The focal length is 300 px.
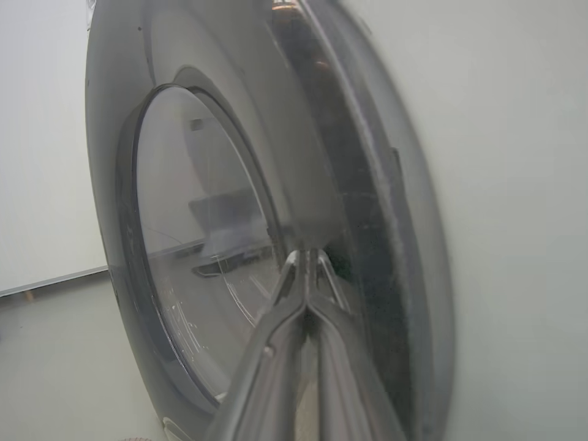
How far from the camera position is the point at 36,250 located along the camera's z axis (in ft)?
3.229

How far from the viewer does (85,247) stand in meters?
1.070

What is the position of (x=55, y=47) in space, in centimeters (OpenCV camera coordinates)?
(-70.5, -51.2, 89.9)

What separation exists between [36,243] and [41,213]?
9.8 cm

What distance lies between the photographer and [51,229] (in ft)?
3.279

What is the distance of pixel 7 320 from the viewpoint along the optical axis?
0.931 m

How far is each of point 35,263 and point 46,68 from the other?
600mm

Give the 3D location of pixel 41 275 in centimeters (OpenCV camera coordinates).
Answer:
(-82.0, 17.8, 100.7)

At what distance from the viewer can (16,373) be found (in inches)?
29.16

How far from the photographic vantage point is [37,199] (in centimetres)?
95.6

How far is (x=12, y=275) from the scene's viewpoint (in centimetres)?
95.5

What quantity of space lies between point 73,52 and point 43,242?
60.2 cm

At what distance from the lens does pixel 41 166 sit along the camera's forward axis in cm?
94.7

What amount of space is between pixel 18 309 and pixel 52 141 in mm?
545

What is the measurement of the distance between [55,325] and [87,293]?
0.581ft

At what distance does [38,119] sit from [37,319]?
0.607m

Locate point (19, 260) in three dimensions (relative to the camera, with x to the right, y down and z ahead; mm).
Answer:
(-851, 124, 959)

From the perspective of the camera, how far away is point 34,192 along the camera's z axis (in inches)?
37.35
